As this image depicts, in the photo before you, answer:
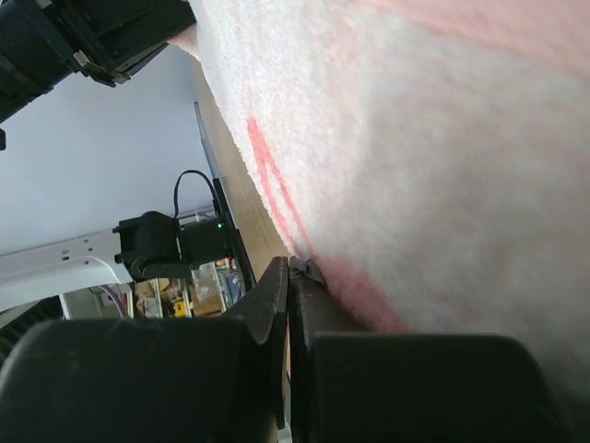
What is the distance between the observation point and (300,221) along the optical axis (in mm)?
129

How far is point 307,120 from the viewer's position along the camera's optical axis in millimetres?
108

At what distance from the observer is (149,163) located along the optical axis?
0.76 meters

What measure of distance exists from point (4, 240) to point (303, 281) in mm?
904

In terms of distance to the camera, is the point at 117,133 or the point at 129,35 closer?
the point at 129,35

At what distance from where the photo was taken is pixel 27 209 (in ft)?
2.41

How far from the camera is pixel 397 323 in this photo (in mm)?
86

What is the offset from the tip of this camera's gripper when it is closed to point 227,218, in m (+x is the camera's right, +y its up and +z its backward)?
(-0.098, 0.022, -0.377)

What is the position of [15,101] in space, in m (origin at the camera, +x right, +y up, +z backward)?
(-0.218, 0.093, -0.276)

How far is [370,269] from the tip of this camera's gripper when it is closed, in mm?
61

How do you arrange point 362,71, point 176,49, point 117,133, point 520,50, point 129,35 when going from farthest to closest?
1. point 117,133
2. point 176,49
3. point 129,35
4. point 362,71
5. point 520,50

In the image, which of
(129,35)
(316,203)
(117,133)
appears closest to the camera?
(316,203)

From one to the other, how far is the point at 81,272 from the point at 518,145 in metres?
0.52

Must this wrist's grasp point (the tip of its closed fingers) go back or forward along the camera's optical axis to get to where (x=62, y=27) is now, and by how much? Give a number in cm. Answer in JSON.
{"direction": "forward", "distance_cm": 10.5}

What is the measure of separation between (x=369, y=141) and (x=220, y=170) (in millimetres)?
451

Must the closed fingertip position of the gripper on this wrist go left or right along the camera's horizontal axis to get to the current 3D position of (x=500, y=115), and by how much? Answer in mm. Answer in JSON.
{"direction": "right", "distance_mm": 30}

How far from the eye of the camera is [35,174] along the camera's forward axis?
0.69 m

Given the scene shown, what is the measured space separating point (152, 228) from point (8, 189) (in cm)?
42.6

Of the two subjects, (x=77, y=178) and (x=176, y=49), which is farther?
(x=77, y=178)

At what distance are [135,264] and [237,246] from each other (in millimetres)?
132

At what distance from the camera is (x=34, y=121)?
0.62 m

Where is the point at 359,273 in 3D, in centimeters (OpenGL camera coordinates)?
(1.7, -1.4, -9.8)

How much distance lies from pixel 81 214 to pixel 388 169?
34.06 inches

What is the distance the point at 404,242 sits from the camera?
3.09 inches

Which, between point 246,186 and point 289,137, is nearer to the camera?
point 289,137

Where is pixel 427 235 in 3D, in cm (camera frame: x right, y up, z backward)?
(2.6, -0.3, -7.2)

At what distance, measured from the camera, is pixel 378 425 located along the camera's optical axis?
30mm
